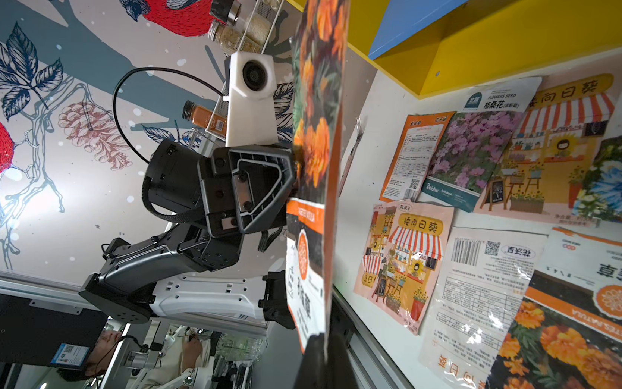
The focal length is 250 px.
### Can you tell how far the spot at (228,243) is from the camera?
12.0 inches.

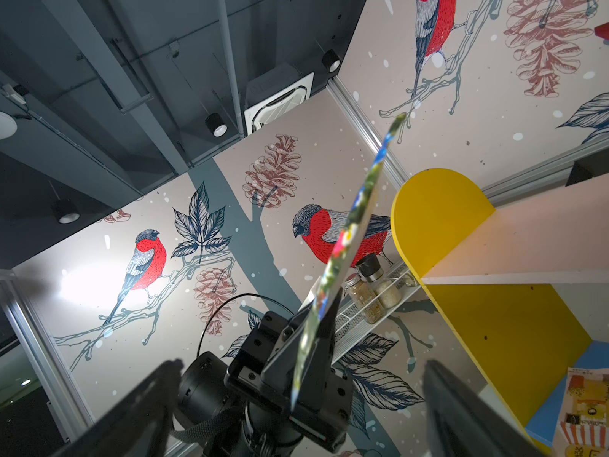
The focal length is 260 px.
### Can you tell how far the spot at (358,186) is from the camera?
32.4 inches.

